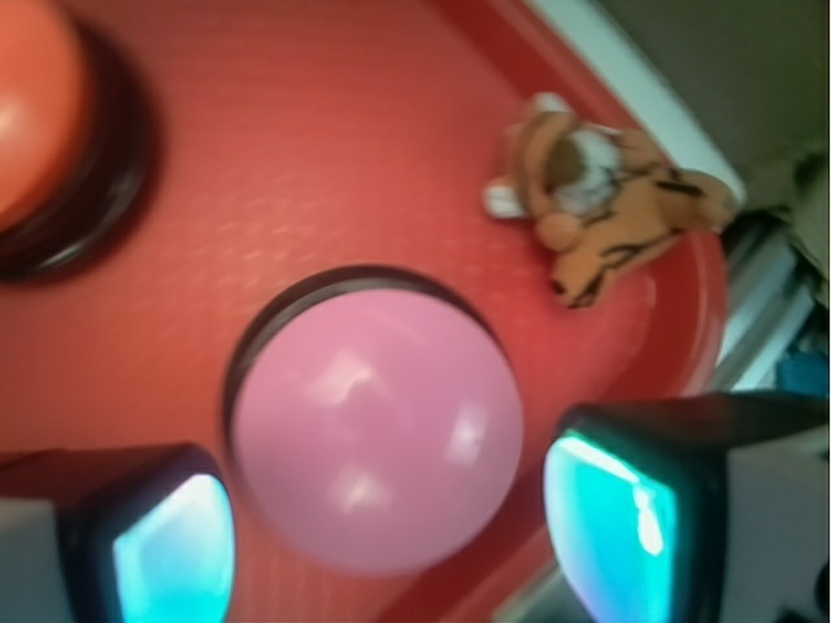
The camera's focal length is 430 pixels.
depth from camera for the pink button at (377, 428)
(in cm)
10.2cm

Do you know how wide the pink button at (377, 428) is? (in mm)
70mm

